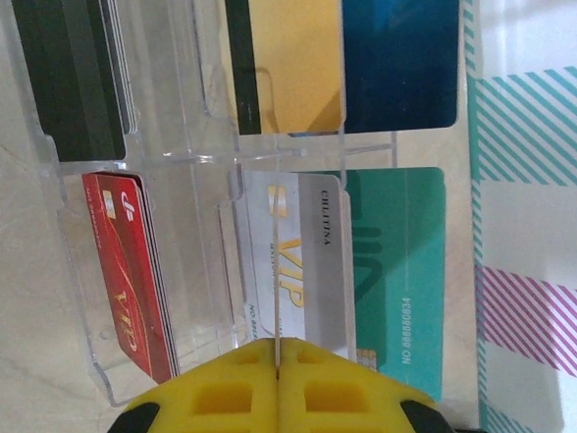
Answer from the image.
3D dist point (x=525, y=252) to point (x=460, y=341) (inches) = 3.9
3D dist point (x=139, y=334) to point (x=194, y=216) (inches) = 2.5
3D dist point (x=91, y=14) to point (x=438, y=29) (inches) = 4.1
